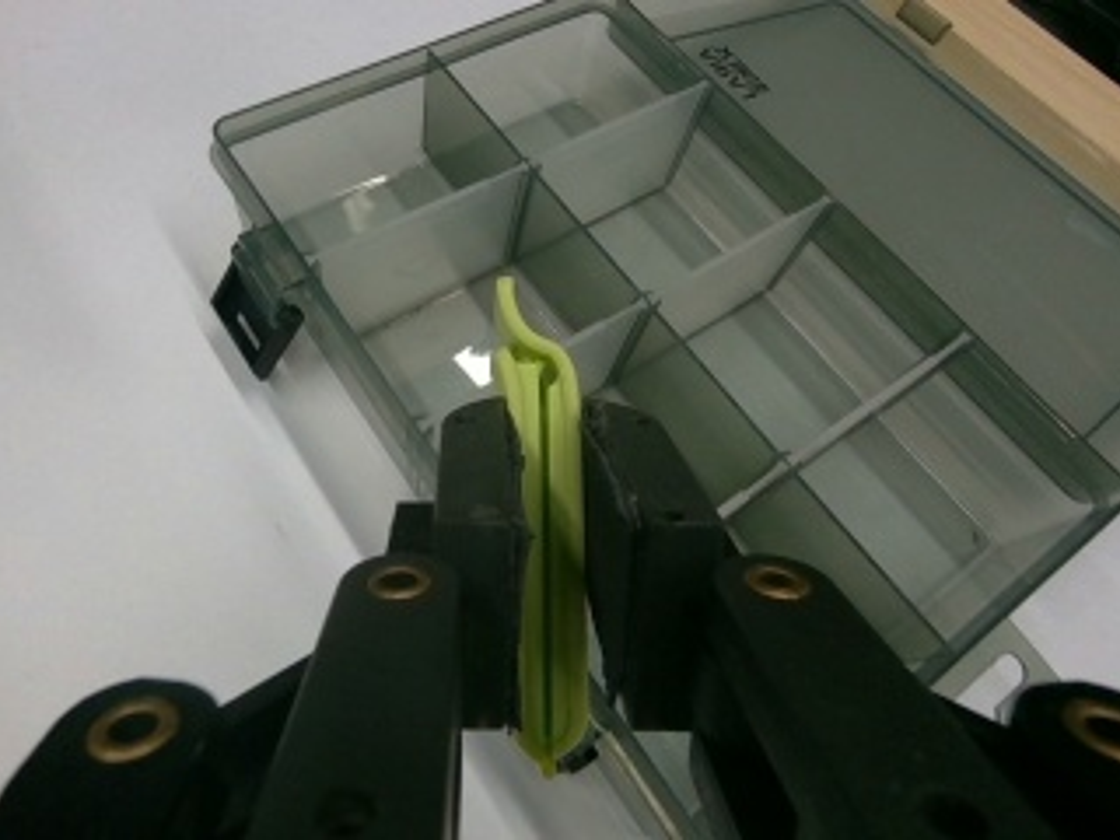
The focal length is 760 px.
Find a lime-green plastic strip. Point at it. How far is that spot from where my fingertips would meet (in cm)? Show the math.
Where the fingertips would meet: pixel (542, 463), depth ≈ 11.2 cm
Lime-green plastic strip: pixel (530, 365), depth ≈ 9.2 cm
Ahead = object depth − fingertip depth = 9.2 − 11.2 = -2.0 cm
Right of the fingertips ≈ -0.3 cm
Down from the fingertips ≈ -1.3 cm
Total distance = √(ahead² + right² + down²) = √((-2.0)² + (-0.3)² + (-1.3)²) = 2.4 cm
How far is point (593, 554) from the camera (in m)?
0.087
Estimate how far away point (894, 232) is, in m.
0.241
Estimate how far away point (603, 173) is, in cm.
21.7
